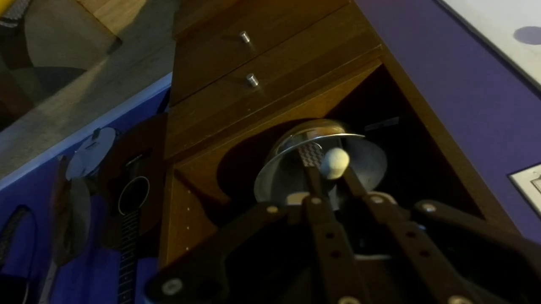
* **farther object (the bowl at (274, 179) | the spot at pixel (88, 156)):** The spot at pixel (88, 156).
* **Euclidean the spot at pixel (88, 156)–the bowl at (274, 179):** 1111 millimetres.
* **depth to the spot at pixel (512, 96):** 692 millimetres.
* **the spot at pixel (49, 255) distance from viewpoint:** 1108 millimetres.
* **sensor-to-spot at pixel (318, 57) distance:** 433 millimetres.
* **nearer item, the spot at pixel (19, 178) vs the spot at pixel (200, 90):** The spot at pixel (200, 90).
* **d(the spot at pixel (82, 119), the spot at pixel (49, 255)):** 858 millimetres.
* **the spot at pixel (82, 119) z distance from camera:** 1713 millimetres.
